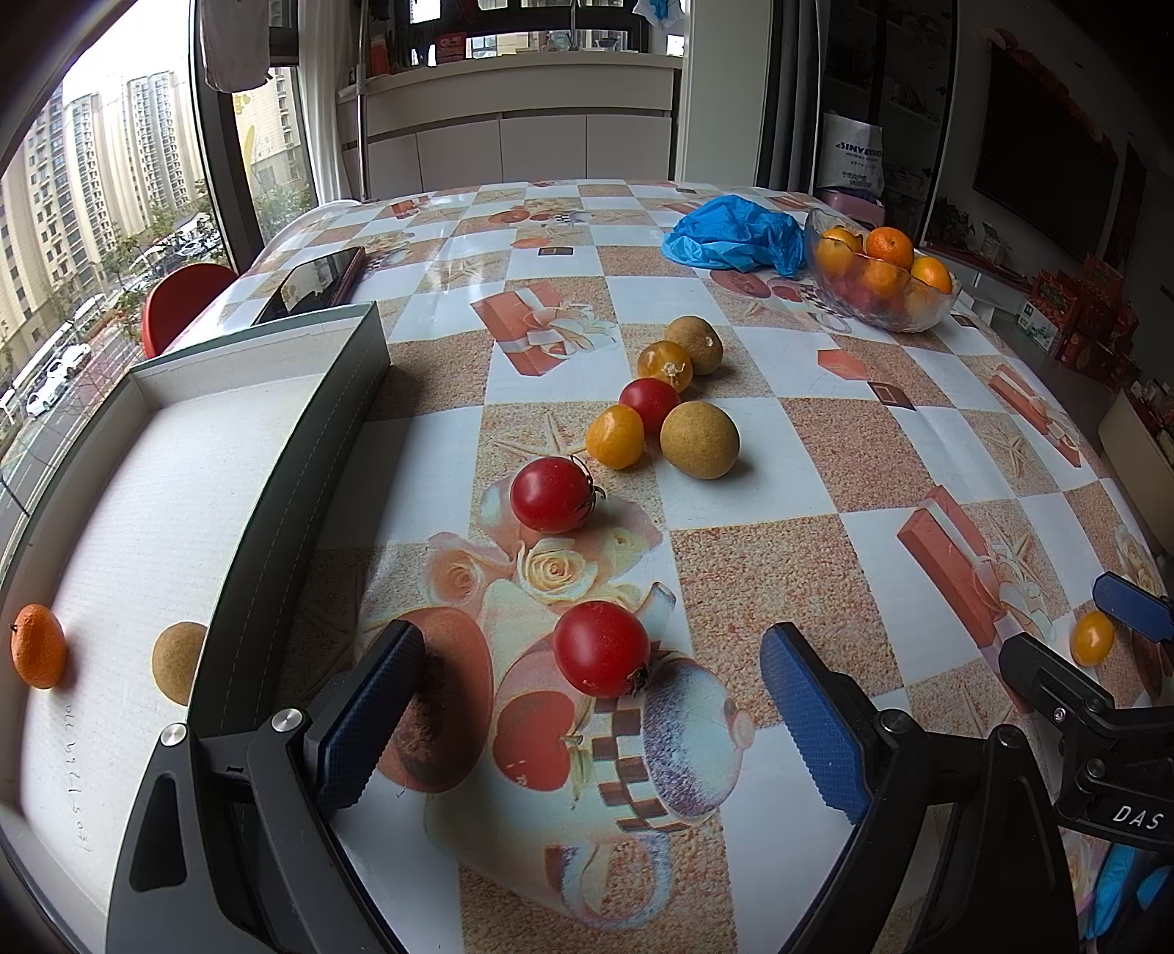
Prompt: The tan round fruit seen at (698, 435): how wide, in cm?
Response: 2.7cm

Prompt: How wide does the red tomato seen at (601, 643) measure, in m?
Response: 0.023m

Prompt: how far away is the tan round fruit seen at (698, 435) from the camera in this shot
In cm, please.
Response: 14.3cm

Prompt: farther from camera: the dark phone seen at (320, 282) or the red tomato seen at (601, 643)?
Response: the dark phone

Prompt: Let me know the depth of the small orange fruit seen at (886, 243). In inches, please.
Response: 9.4in

